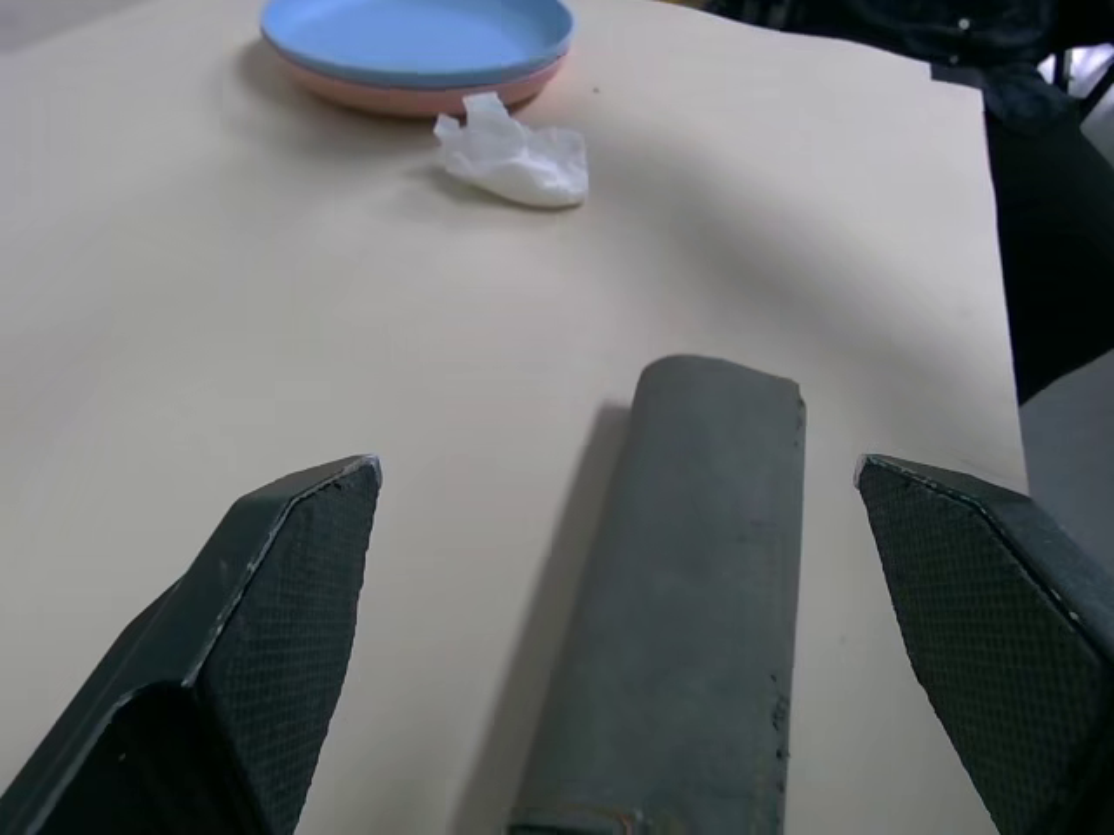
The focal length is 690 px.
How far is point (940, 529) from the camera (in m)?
0.079
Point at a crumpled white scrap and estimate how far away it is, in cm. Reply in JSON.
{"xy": [509, 157], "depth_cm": 33.3}
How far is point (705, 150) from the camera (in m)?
0.403
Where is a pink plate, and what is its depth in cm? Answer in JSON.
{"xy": [409, 96], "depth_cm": 37.4}
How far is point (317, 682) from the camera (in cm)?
7.6
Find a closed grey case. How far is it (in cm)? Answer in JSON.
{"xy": [688, 594], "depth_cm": 16.8}
